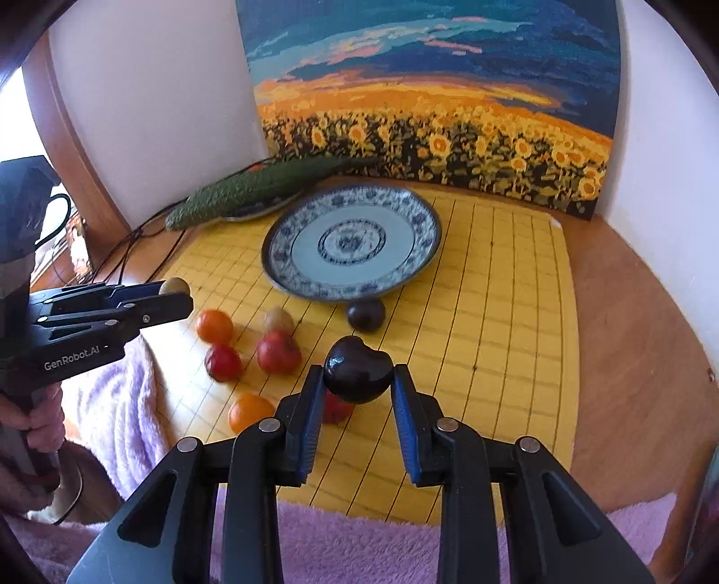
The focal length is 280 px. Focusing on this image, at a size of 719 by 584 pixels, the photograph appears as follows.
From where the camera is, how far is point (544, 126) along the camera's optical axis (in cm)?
21.2

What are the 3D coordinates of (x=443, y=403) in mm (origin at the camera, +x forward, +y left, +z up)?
(168, -54, -67)

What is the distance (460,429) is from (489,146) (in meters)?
0.318

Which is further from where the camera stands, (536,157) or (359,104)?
(359,104)

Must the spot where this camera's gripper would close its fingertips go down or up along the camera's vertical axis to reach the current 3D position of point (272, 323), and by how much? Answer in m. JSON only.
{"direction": "up", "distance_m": 0.020}

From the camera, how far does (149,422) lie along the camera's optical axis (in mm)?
161

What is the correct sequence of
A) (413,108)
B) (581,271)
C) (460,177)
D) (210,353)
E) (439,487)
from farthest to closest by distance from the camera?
(460,177) → (413,108) → (581,271) → (210,353) → (439,487)

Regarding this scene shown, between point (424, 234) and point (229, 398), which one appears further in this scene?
point (424, 234)

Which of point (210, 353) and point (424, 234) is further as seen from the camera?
point (424, 234)

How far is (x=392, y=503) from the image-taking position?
0.435 ft

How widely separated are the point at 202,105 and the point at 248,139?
117 millimetres

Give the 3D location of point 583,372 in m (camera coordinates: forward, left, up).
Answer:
(0.158, -0.173, -0.055)

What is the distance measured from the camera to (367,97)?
27.6 centimetres

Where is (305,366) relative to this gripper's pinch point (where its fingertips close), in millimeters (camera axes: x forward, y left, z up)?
(70, 44, -12)

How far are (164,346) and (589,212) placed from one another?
523mm

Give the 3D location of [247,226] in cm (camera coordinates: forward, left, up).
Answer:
(32.8, 14.9, 9.8)

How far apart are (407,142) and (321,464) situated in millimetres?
352

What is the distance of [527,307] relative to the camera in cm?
20.0

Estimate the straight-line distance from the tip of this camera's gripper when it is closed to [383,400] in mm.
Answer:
56

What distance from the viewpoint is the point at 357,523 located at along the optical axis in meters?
0.116

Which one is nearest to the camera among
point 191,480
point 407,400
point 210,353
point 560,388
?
point 191,480

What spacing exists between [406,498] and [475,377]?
9.3 centimetres

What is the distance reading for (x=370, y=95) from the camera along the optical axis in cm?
27.3

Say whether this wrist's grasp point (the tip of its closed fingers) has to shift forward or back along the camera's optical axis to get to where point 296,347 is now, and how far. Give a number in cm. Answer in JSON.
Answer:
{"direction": "forward", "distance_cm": 6.2}

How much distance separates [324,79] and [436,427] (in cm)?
38.7

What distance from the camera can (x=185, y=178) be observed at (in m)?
0.413

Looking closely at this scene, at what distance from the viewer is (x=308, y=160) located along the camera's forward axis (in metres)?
0.318
